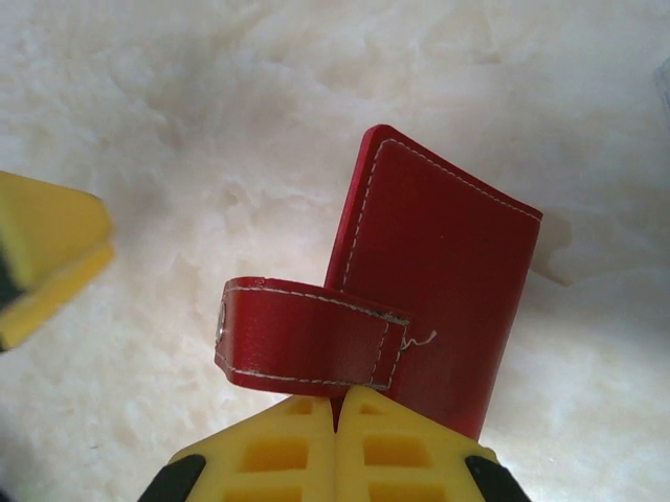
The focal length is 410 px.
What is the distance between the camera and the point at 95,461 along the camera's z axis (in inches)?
10.63

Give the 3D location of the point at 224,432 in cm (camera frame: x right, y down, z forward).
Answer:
(-1.9, 3.1, 7.1)

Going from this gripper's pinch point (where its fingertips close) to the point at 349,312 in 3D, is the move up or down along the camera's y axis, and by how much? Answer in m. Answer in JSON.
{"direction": "up", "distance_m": 0.023}

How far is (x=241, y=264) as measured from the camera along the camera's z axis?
0.734 feet

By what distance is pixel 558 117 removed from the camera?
0.159m

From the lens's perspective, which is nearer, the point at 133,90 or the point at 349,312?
the point at 349,312

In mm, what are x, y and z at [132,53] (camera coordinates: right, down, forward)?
(-136, -136, 274)

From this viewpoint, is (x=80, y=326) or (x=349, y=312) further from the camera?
(x=80, y=326)

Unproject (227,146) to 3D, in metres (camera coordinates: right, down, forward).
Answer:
(-0.061, -0.061, 0.233)

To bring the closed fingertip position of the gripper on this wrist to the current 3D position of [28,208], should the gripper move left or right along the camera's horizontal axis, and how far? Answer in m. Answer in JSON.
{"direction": "left", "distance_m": 0.083}

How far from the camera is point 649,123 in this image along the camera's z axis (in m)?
0.146

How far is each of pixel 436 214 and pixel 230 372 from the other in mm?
62

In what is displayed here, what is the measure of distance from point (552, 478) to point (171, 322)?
0.207 meters

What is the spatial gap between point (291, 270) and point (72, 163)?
205mm

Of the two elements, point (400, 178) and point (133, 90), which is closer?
point (400, 178)

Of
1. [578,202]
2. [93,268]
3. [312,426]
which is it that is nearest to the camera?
[312,426]

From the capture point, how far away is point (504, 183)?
166mm

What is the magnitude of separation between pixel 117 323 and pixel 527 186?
252mm

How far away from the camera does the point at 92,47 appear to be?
29.4 centimetres

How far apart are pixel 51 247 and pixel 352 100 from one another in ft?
0.465

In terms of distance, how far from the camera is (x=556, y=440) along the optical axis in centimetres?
15.4

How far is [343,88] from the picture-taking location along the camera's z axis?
0.201 meters

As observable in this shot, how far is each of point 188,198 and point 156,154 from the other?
0.138ft

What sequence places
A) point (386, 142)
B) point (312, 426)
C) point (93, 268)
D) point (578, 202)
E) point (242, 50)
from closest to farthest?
point (312, 426), point (386, 142), point (578, 202), point (93, 268), point (242, 50)

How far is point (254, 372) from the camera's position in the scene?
82 millimetres

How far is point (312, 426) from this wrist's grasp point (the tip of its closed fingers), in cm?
2.2

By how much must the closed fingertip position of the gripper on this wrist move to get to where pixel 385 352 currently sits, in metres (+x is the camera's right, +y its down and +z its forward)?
(0.011, -0.013, 0.003)
